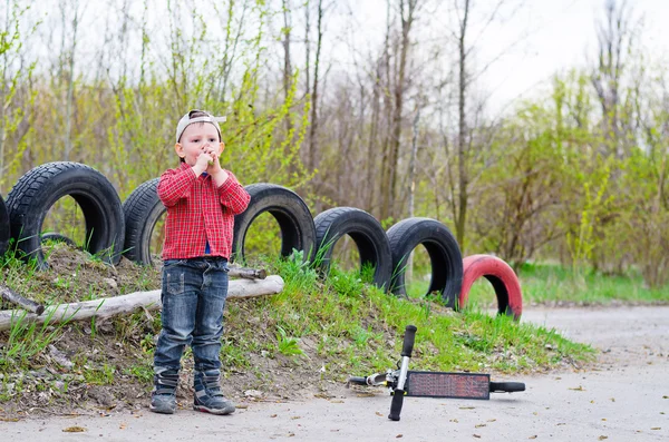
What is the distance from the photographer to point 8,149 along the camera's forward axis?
1594cm

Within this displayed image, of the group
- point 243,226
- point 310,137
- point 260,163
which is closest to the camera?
point 243,226

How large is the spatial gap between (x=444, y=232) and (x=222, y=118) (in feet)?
15.1

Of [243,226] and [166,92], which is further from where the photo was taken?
[166,92]

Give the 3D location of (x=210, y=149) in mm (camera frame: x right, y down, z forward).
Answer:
(-746, -428, 4832)

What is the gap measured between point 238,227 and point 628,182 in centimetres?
1497

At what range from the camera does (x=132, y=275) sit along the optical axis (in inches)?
255

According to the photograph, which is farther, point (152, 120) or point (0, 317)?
point (152, 120)

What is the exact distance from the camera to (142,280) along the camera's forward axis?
20.7ft

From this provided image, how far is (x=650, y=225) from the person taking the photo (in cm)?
1772

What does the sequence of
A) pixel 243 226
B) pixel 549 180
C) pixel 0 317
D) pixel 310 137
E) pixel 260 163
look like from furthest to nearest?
pixel 549 180
pixel 310 137
pixel 260 163
pixel 243 226
pixel 0 317

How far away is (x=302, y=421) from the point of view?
4.68m

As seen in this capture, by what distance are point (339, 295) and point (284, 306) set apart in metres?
0.89

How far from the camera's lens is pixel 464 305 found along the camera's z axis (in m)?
9.12

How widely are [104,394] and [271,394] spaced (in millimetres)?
1138

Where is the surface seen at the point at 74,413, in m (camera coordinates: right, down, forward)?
(-1.47, 1.09, 4.56)

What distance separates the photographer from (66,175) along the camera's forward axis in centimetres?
630

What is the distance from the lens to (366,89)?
17062 mm

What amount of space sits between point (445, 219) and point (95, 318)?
538 inches

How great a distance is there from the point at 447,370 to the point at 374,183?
1067 centimetres

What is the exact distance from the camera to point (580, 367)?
309 inches

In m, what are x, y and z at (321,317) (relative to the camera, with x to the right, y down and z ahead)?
(-0.11, 0.83, 6.88)
